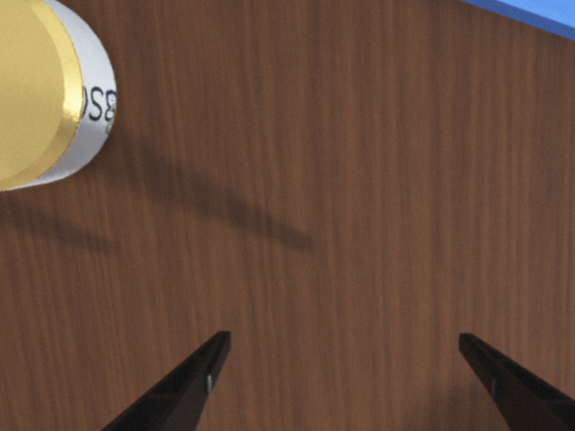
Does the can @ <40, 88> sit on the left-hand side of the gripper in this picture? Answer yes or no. yes
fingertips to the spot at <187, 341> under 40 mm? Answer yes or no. no
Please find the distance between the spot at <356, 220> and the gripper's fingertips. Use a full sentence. Measured from the fingertips, the spot at <356, 220> is 5.7 cm away.
